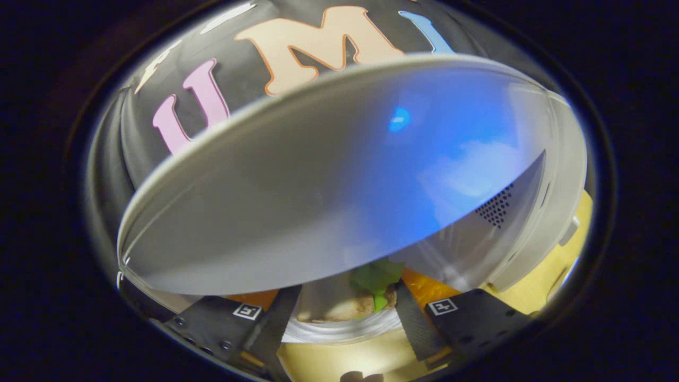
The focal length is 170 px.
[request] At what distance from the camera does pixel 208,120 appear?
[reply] approx. 0.289 m
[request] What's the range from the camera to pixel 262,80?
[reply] approx. 0.276 m
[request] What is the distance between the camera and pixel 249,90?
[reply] approx. 0.285 m
